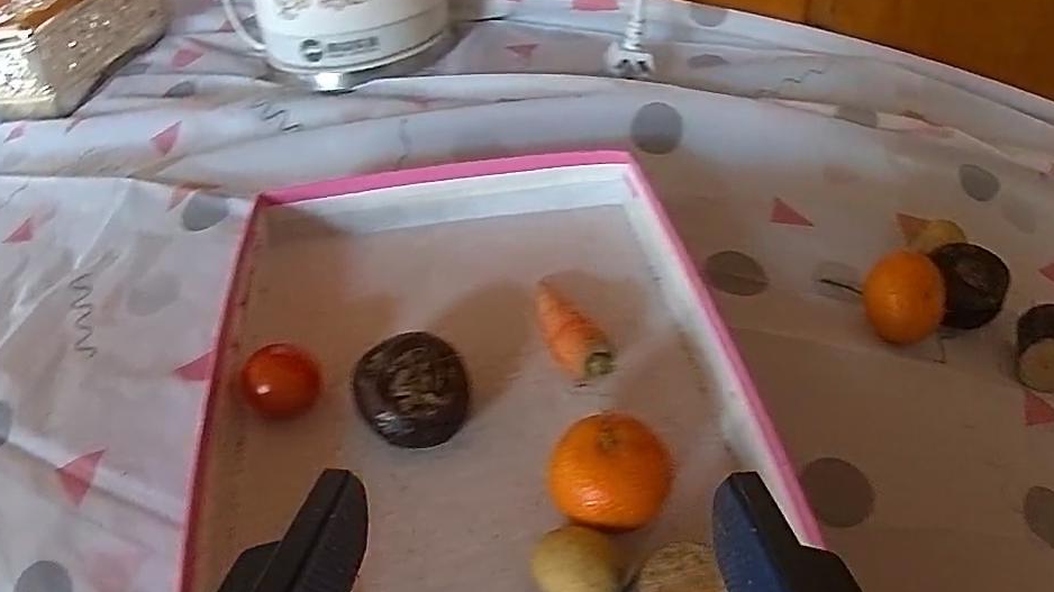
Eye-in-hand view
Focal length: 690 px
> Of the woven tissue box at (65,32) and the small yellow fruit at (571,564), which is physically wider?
the woven tissue box
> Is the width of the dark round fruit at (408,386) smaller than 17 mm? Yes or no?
no
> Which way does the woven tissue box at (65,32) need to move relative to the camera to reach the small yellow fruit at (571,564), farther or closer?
closer
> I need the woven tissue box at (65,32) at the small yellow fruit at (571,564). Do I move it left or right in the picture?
right
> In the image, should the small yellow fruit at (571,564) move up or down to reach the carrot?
up
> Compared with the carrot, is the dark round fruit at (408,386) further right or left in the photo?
left
